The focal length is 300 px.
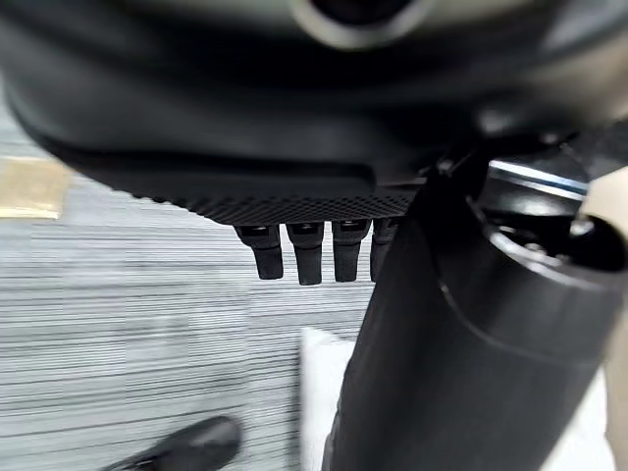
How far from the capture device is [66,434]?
1.446 ft

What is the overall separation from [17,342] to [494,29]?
0.678m

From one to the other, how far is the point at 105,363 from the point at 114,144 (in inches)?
22.30

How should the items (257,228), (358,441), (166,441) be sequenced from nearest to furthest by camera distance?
(358,441), (257,228), (166,441)

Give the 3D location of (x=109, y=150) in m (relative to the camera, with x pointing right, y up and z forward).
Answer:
(-0.043, 0.019, 0.059)

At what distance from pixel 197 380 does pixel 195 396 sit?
0.025 m

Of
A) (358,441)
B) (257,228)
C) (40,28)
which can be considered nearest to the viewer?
(40,28)

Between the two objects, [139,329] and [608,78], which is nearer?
[608,78]

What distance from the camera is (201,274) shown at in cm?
55.0

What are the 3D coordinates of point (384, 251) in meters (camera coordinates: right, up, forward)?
(0.025, -0.002, 0.133)

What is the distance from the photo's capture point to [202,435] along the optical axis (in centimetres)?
45.8

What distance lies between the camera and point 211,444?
1.491ft

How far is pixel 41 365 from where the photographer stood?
457mm

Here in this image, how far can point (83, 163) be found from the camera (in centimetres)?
6.3

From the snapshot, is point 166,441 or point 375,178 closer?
point 375,178

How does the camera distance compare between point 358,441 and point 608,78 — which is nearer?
point 608,78

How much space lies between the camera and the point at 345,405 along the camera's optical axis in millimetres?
74

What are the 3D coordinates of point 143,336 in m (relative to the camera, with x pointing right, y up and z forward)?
(-0.310, -0.150, 0.503)

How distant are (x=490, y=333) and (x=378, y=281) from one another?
2.6 centimetres

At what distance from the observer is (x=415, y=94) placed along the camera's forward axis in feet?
0.164

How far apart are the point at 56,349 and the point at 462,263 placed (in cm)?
63.5

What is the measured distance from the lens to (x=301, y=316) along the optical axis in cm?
57.4

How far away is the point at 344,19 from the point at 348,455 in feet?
0.292
